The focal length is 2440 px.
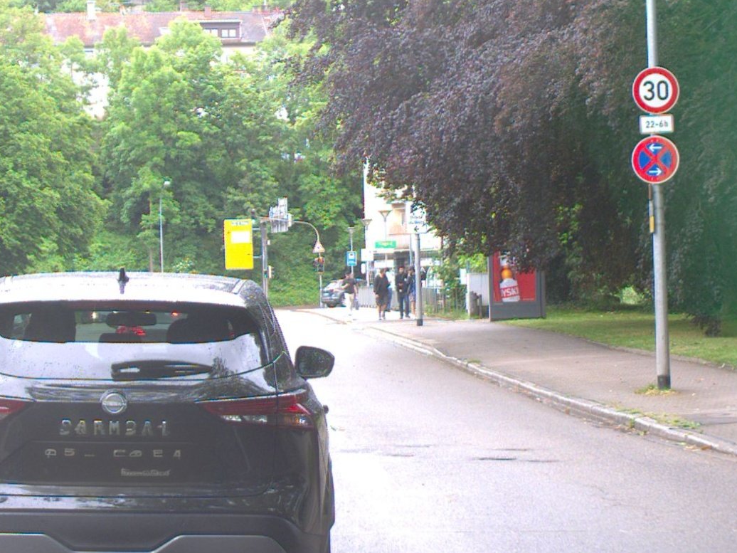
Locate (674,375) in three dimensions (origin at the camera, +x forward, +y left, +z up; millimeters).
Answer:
(35437, -4423, -1419)

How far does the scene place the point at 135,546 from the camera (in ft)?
30.7

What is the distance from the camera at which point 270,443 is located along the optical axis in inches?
373

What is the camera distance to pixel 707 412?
26836mm

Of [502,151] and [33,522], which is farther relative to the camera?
[502,151]

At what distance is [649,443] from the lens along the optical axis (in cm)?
2421

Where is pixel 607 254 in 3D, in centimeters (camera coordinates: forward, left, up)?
(6009, -583, 53)

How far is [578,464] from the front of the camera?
20794 millimetres

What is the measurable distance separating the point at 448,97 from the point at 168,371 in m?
39.4

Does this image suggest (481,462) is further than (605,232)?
No

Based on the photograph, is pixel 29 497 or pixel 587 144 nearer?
pixel 29 497

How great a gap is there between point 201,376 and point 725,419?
16.8m

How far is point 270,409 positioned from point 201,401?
0.90ft

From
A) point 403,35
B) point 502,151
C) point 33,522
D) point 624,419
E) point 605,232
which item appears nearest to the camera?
point 33,522

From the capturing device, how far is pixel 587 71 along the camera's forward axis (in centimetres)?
4342

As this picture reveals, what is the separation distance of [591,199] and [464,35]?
8.24 meters

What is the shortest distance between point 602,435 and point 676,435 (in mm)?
771

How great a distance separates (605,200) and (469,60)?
446 inches

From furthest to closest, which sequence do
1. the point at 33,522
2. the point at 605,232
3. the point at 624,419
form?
the point at 605,232 > the point at 624,419 > the point at 33,522

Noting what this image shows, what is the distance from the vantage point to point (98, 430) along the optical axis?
30.9 feet

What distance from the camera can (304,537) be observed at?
9.49 m

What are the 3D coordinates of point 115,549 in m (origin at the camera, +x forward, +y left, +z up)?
(9.36, 0.98, -1.05)

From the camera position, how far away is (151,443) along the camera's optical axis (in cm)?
944
